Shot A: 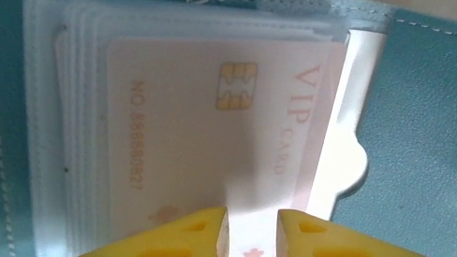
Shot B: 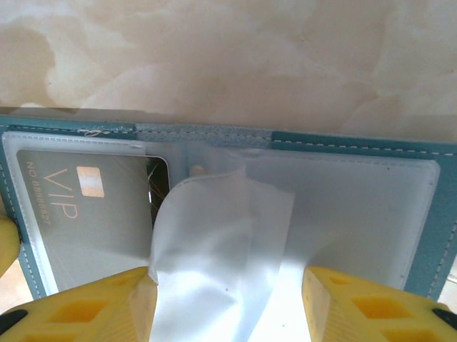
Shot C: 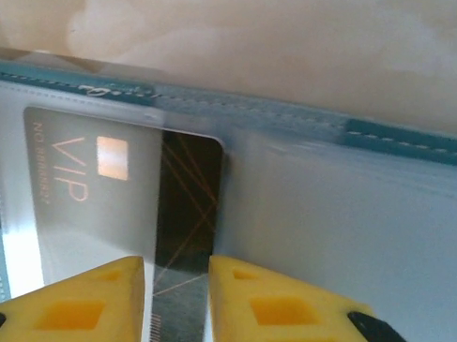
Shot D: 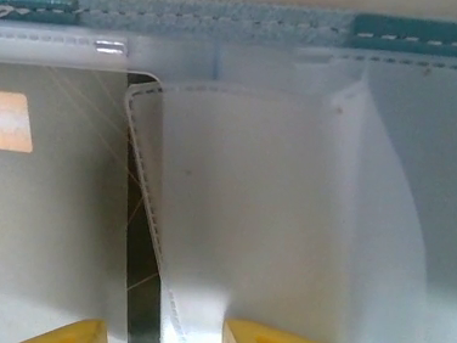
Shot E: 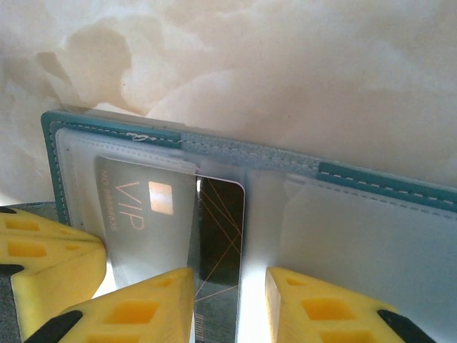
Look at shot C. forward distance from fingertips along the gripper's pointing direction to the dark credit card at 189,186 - 0.005 metres
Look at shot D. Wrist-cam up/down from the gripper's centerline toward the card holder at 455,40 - up
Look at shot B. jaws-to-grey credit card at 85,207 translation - left 0.050 metres / up 0.020 metres / forward 0.014 metres
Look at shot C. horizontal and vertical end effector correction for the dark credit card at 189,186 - right 0.003 metres / up 0.023 metres
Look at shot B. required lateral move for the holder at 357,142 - right
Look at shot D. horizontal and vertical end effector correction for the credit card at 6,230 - left 0.032 metres / up 0.017 metres
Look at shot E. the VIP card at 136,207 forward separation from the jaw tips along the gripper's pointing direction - 0.019 metres
